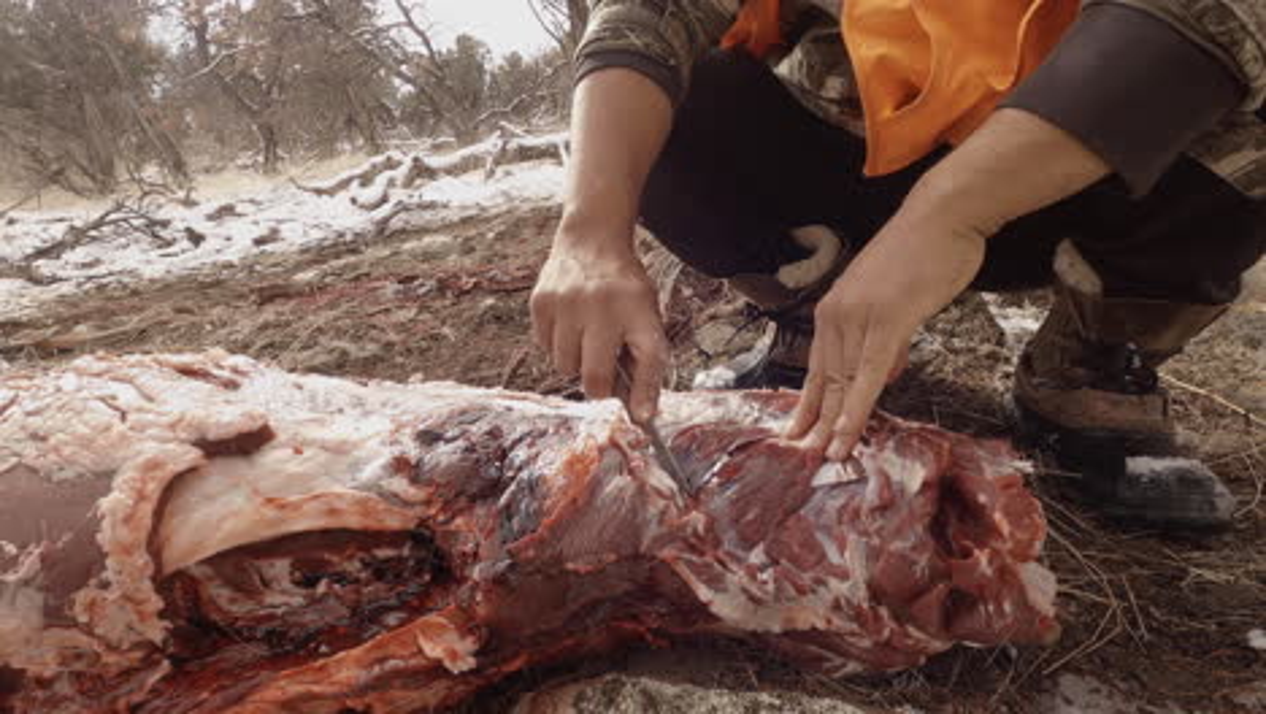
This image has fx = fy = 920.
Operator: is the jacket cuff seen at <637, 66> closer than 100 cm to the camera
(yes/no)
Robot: Yes
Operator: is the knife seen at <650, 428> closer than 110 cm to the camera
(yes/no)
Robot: Yes
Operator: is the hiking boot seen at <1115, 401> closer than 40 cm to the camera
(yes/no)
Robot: No
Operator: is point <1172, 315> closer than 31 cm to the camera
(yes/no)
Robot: No
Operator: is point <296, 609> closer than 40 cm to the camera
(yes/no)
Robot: No
